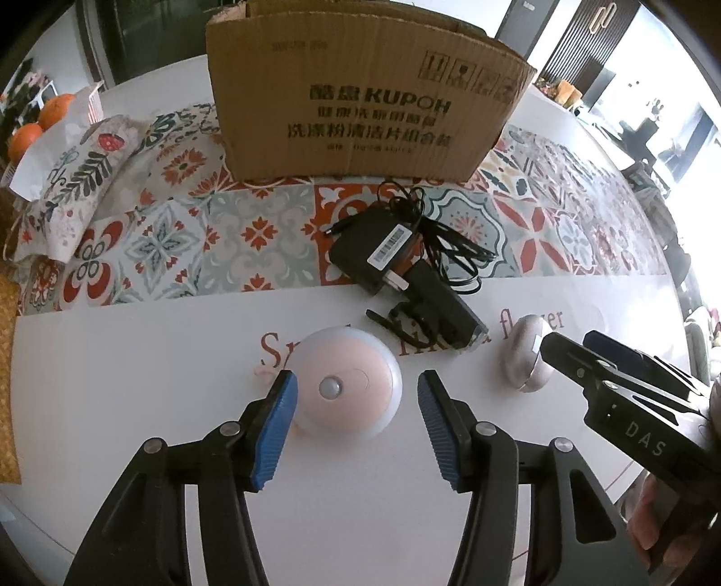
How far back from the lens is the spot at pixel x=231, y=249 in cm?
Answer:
19.7
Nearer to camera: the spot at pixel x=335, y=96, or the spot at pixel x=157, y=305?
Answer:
spot at pixel x=335, y=96
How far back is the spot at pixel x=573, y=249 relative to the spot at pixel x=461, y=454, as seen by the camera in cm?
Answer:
19.6
